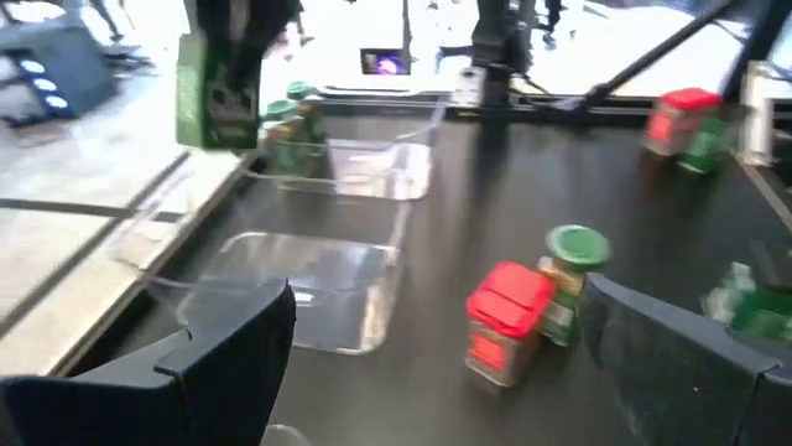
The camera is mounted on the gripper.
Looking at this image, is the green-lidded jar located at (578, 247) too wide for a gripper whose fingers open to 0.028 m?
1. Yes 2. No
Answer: 1
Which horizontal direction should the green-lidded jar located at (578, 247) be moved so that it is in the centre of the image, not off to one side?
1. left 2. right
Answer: 1
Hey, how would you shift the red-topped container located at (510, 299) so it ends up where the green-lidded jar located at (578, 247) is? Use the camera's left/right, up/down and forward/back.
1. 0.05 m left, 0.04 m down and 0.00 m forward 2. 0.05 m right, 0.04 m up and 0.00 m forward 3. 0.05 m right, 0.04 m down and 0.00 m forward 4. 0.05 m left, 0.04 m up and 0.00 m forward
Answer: 2
